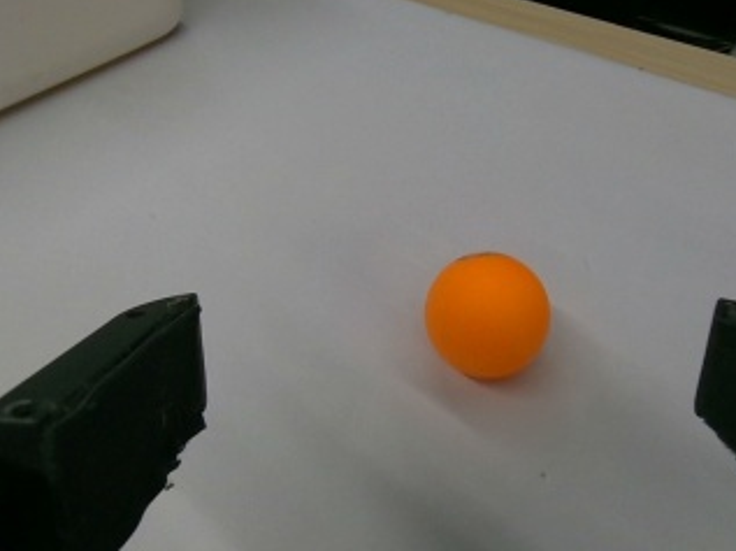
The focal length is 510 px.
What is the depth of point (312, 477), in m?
0.151
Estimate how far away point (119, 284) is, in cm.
20.0
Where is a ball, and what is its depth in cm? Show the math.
Position in the image: (488, 315)
Endpoints: (487, 252), (487, 382)
Size in the image = 382 - 252 = 130 px
Physical size ~ 4.1 cm
Distance from the camera = focal length * physical size / size in the image = 510 * 4.1 / 130 = 16.1 cm
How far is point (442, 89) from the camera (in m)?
0.283
